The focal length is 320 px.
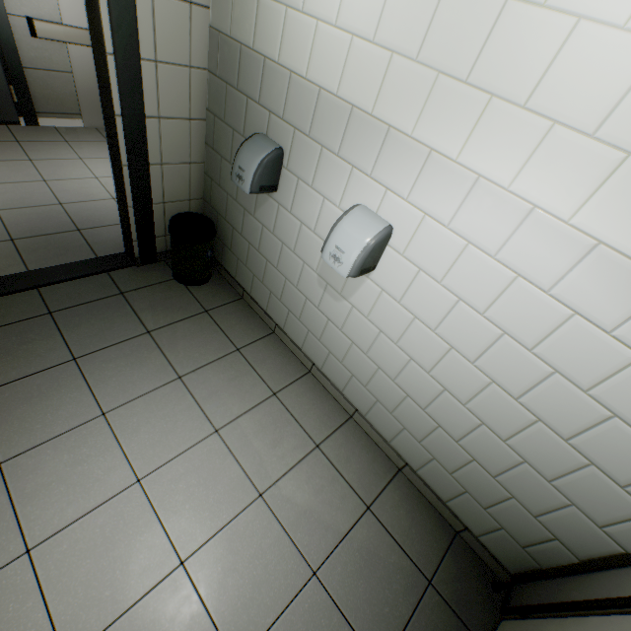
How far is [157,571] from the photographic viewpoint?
1.58m

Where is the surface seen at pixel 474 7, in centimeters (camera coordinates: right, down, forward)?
(58, -112, 115)

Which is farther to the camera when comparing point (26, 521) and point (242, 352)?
point (242, 352)

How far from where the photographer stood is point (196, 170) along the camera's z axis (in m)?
2.75

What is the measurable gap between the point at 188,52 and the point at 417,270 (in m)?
2.15

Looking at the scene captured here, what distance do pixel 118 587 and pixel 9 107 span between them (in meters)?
5.44

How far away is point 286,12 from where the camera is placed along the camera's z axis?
1689mm

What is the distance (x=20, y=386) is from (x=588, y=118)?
311 cm

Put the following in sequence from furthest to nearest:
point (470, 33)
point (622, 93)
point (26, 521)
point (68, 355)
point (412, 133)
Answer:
point (68, 355) → point (26, 521) → point (412, 133) → point (470, 33) → point (622, 93)

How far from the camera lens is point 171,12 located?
1.96 meters

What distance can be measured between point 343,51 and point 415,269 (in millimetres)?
1126

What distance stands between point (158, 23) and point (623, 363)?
3017mm

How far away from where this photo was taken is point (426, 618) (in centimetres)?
174

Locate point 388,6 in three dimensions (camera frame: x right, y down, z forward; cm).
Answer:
(31, -131, 134)

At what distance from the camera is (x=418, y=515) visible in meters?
2.11

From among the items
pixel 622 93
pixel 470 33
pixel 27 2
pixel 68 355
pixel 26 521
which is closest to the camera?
pixel 622 93

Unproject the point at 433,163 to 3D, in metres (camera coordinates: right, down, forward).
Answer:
(0.53, -0.69, 1.43)

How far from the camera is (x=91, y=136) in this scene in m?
4.45

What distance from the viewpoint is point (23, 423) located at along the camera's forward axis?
1.85 meters

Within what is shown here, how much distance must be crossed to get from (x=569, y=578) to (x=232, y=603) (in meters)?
1.65

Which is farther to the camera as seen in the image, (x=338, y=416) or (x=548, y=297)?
(x=338, y=416)

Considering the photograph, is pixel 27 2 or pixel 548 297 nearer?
pixel 548 297

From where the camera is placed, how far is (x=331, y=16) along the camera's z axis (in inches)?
60.1
